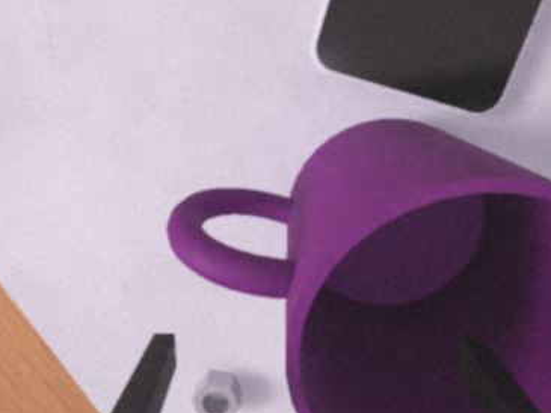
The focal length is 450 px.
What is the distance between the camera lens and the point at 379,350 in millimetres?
164

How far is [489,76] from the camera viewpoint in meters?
0.16

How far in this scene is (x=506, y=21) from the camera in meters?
0.15

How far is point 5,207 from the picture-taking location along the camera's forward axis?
0.19 meters

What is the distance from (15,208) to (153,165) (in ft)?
0.21

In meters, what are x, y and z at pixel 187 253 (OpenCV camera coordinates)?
(-0.022, 0.012, 0.111)

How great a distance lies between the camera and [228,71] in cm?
17.0

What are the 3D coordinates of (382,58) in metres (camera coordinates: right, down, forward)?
(0.039, -0.054, 0.159)

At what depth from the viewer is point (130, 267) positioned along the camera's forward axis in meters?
0.20

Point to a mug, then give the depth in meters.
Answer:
[440,293], 0.190 meters

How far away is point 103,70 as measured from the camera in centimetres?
17.2

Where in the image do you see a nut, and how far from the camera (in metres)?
(215, 404), 0.214 metres

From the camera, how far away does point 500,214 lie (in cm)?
16.6

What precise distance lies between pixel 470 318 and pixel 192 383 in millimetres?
127
